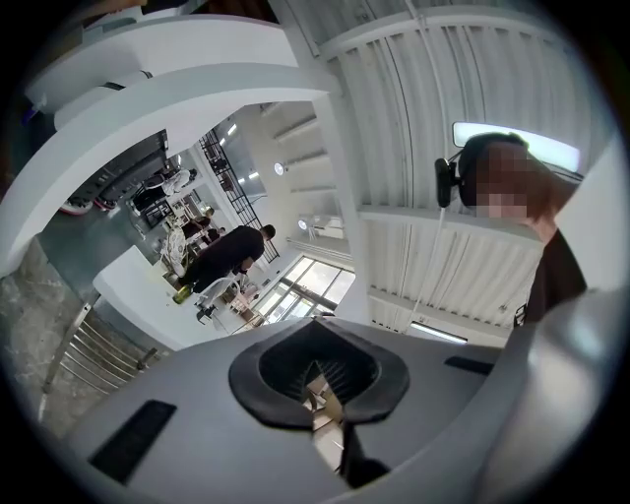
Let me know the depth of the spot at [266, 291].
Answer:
Roughly 22.4 feet
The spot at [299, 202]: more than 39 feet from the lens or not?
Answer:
Nope
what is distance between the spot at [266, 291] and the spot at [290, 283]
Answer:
Roughly 4.1 feet
